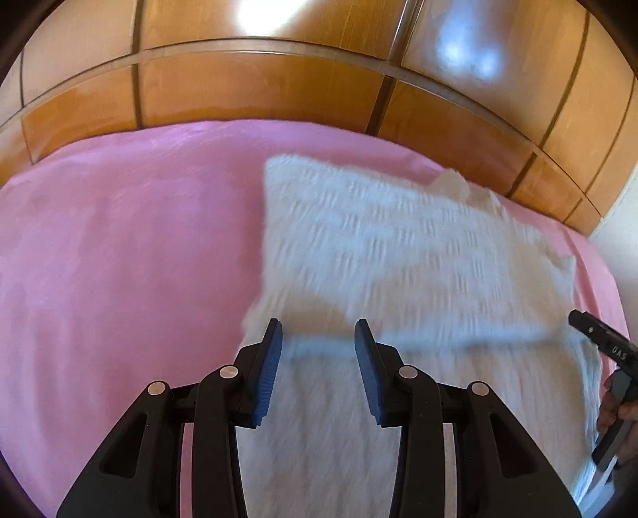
Q: How far from the camera would you say the white knitted sweater @ <398, 255> is? Measure in cm. Number only.
A: 16
Q: Check whether the camera can see a pink bedspread. Write 1 for yes and 0 for no.
A: 1
Q: What's the distance from my viewpoint to pixel <372, 216>? Measure in cm. Number only.
A: 17
Q: Give the pixel coordinates of the glossy wooden panelled wall.
A: <319, 80>
Q: How far into the scene is pixel <182, 98>, counting from the camera? Measure in cm. Number only.
A: 27
